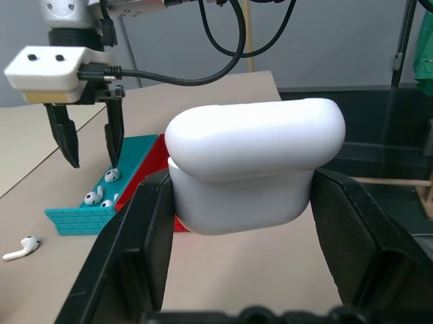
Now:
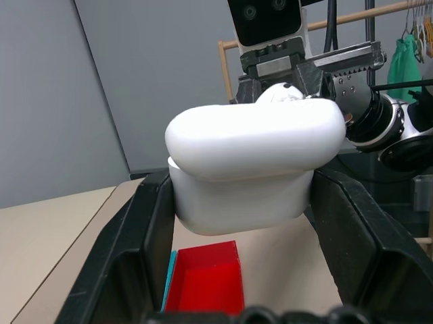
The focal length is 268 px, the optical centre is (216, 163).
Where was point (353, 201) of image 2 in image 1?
on the gripper
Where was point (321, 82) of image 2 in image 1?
moved
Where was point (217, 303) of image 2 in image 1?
hidden
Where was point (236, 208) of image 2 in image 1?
moved
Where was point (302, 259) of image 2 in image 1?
hidden
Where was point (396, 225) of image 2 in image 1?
on the gripper
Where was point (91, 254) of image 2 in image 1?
on the gripper
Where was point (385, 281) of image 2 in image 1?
on the gripper
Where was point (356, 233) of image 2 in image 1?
on the gripper
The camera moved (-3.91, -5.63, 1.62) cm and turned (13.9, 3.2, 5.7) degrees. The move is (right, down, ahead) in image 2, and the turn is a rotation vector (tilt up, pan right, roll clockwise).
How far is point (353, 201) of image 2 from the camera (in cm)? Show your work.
Match in image 1: it moves with the camera, so can't triangulate
Estimated depth: about 7.0 cm
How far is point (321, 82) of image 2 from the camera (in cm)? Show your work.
Match in image 1: it moved, so can't triangulate
Estimated depth: about 12.2 cm
